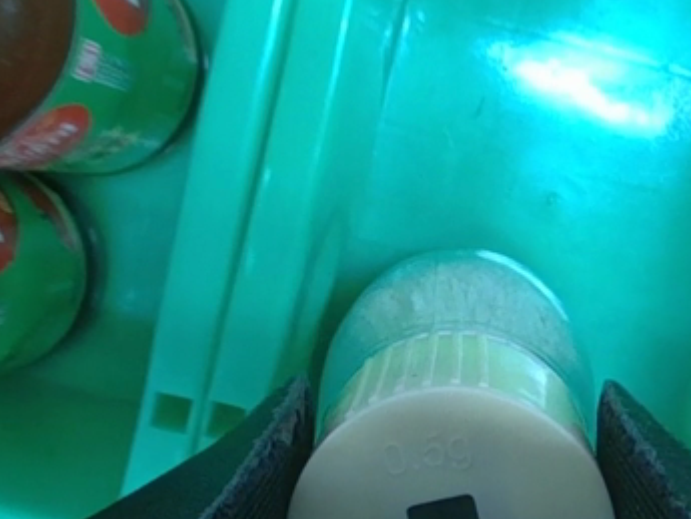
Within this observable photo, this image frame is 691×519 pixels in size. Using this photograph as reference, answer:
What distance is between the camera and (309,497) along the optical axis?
0.094 meters

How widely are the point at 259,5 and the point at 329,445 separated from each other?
8.1 centimetres

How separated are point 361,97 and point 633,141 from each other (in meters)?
0.081

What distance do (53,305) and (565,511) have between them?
0.494ft

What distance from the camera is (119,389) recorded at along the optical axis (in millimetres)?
238

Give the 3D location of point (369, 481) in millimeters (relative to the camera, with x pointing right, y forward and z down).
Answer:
(3, 102, 26)

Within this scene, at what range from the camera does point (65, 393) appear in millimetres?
236

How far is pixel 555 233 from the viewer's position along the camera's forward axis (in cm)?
22.5

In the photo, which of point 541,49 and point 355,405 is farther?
point 541,49

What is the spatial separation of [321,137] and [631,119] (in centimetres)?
10.4

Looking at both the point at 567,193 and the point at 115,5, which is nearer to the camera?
the point at 115,5

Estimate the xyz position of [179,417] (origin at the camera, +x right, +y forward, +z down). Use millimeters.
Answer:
(-29, 159, 28)

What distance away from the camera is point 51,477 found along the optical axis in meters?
0.182

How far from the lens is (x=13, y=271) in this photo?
0.186 metres

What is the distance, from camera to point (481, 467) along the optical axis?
10.1 centimetres

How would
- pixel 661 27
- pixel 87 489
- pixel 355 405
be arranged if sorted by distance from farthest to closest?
pixel 661 27, pixel 87 489, pixel 355 405

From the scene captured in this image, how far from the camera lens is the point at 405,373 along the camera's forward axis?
0.109 m

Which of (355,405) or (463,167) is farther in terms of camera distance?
(463,167)

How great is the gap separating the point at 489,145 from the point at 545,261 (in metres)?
0.034

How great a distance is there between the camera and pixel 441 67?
0.225m

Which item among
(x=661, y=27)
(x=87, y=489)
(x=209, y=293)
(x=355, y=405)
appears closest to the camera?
(x=355, y=405)

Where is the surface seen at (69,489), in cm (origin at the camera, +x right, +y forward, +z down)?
(-5.4, 17.9, 4.6)

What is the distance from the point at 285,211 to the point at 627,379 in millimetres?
119
